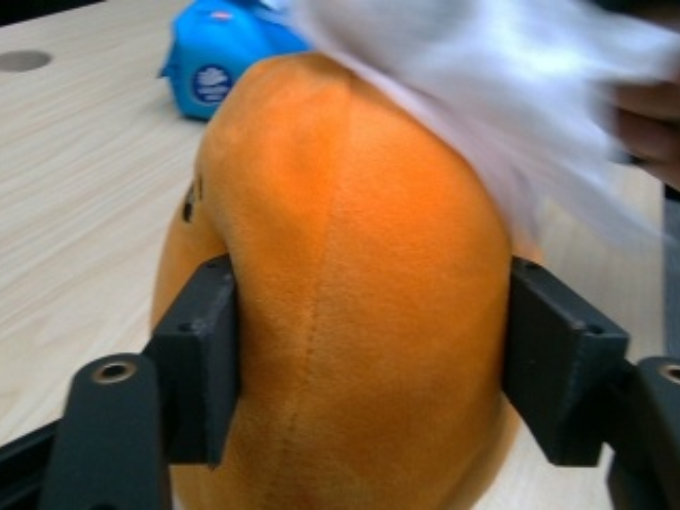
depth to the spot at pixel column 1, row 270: 8.7 inches
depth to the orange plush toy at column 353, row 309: 3.0 inches
